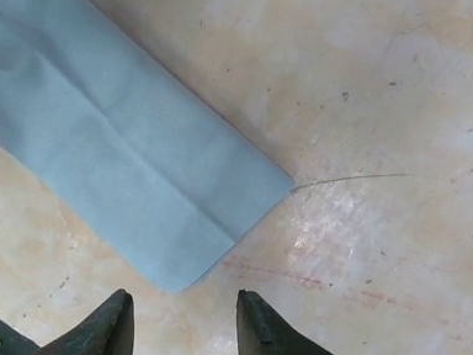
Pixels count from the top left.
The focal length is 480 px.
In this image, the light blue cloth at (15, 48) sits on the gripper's left.
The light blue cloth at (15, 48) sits 7.0 in from the camera.
